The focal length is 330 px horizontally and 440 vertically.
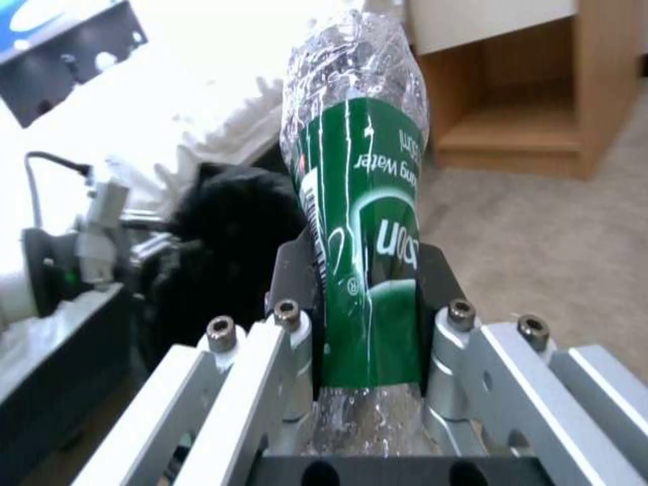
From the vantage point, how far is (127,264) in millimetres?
371

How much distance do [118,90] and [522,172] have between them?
3.014 ft

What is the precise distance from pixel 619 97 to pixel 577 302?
1.587ft

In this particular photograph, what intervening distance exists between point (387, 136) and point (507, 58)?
3.784 ft

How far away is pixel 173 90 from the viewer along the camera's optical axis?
0.62 m

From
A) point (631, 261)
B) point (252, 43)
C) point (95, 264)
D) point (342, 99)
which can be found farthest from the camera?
point (252, 43)

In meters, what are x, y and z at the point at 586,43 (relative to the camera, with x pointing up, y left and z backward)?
(0.297, -0.515, -0.645)

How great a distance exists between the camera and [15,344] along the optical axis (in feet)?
1.70

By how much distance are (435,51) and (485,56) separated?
328 millimetres

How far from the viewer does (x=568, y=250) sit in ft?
2.08

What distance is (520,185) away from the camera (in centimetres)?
81.8

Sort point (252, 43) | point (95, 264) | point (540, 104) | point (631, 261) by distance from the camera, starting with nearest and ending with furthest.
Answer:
point (95, 264)
point (631, 261)
point (252, 43)
point (540, 104)

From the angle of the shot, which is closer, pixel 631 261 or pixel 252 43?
pixel 631 261

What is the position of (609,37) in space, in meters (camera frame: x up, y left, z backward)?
(0.333, -0.610, -0.703)

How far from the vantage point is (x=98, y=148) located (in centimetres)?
54.5

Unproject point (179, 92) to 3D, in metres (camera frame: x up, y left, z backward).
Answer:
(0.218, 0.280, -0.623)

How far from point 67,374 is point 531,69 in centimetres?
130.7

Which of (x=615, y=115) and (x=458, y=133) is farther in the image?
(x=458, y=133)

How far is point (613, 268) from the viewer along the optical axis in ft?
1.87

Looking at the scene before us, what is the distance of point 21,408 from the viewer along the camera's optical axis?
563 millimetres

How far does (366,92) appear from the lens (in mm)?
109

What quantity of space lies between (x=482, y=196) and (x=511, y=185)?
7.2cm

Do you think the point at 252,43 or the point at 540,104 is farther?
the point at 540,104
